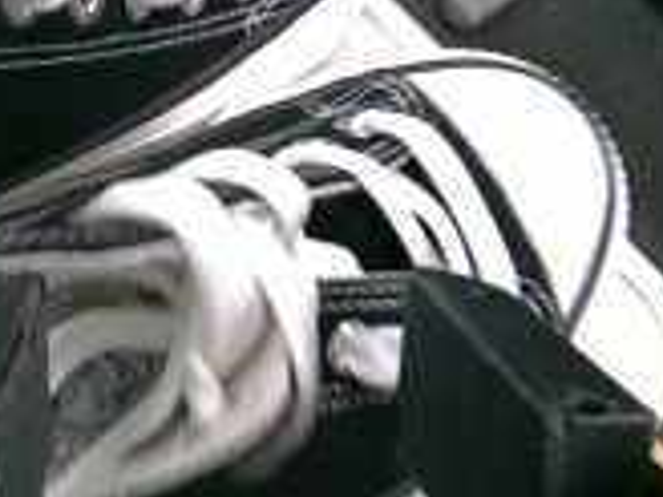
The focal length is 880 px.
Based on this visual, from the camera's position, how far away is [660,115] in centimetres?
163.1

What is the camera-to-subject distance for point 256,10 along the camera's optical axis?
18.4 cm

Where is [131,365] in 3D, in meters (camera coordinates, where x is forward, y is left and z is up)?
(0.137, 0.032, -0.019)

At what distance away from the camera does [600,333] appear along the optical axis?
0.245 metres

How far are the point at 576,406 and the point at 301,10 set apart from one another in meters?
0.136

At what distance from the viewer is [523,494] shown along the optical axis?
0.254 feet

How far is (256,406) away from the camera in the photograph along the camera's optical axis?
0.138 metres

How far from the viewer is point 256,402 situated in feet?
0.452

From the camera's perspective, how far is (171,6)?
16.4 cm

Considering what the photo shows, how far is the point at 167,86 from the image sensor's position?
17.1 cm

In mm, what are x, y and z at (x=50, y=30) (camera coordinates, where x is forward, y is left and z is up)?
(142, 47, 37)

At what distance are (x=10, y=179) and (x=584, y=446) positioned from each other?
11.3 centimetres

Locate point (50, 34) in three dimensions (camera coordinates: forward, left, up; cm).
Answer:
(14.2, 4.7, 3.6)

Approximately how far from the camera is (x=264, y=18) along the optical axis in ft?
0.611
